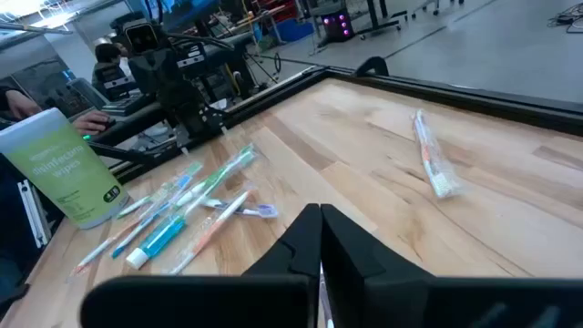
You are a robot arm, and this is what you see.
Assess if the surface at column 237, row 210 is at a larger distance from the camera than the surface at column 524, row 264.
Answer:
Yes
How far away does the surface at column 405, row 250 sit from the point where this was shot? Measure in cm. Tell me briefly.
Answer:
Looks like 27.5 cm.
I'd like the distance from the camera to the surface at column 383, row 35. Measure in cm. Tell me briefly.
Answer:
About 434.2 cm.
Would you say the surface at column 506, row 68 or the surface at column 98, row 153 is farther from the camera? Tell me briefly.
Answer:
The surface at column 506, row 68 lies farther out.
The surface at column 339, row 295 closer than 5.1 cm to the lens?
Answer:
No
